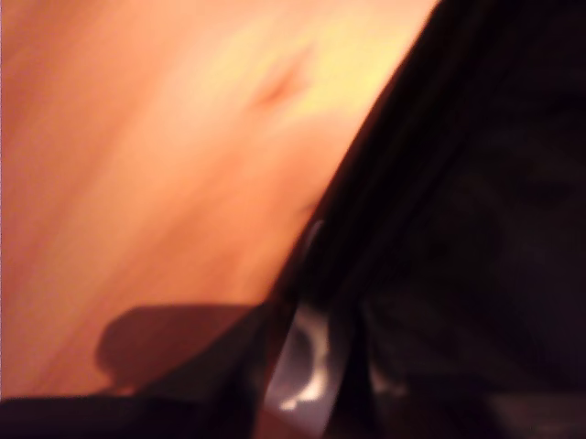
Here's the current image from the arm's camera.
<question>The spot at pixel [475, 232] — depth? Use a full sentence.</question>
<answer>Seen from the camera, the spot at pixel [475, 232] lies at a depth of 161 mm.</answer>
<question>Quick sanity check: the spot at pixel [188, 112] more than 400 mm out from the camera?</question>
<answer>no</answer>
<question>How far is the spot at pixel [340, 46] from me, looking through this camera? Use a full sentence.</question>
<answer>The distance between the lens and the spot at pixel [340, 46] is 197 mm.</answer>
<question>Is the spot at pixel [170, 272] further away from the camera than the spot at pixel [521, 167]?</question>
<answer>yes</answer>
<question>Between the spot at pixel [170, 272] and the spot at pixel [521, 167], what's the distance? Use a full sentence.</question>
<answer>The distance of the spot at pixel [170, 272] from the spot at pixel [521, 167] is about 163 mm.</answer>
